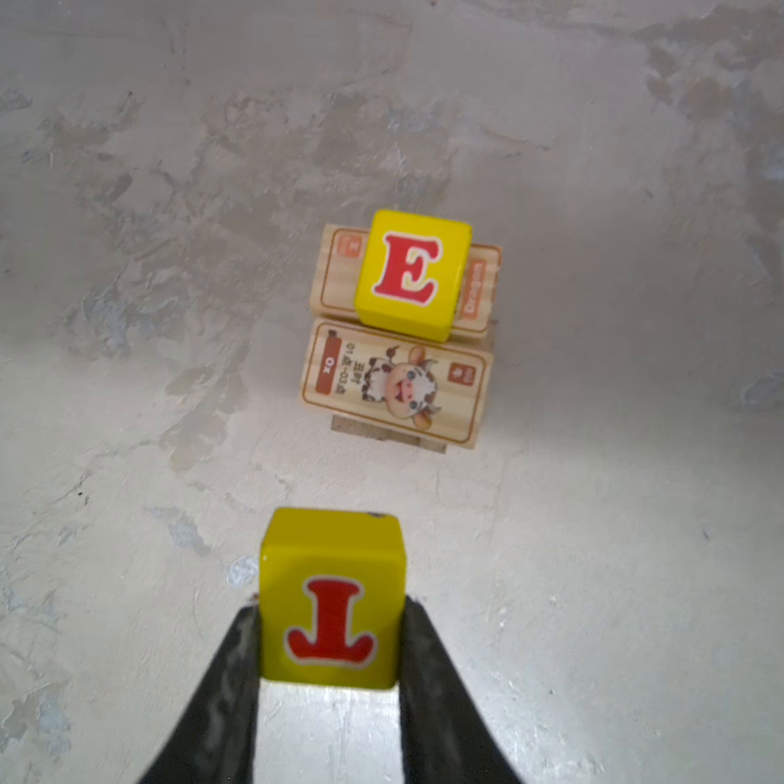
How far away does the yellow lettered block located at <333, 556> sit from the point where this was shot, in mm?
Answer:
Its depth is about 88 millimetres.
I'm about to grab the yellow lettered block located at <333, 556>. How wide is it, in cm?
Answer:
roughly 2.9 centimetres
